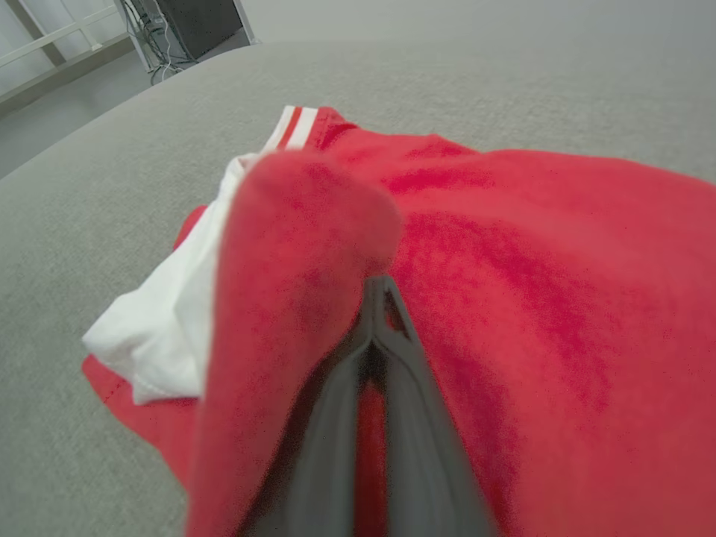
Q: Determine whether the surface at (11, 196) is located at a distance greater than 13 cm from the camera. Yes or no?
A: Yes
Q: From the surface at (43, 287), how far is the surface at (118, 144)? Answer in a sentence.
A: distance from the surface at (43, 287) to the surface at (118, 144) is roughly 17.7 cm
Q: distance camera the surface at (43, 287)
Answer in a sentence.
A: The camera sees the surface at (43, 287) at a depth of 20.8 cm.
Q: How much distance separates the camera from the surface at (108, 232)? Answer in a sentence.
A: The distance between the lens and the surface at (108, 232) is 22.7 cm.
